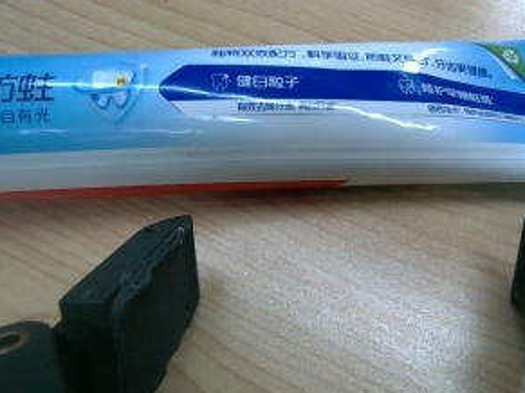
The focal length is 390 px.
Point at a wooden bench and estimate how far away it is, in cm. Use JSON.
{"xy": [345, 296], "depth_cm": 10.4}
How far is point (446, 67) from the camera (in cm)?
11.3
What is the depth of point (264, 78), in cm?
9.9
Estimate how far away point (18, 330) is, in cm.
5.8
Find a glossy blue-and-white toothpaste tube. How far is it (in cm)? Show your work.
Pixel: (264, 114)
Opposite edges: (278, 47), (282, 180)
Apparent size = sqrt((282 - 278)^2 + (180 - 47)^2) = 133 px
True size: about 3.6 cm
Depth = focal length * true size / apparent size = 390 * 3.6 / 133 = 10.6 cm
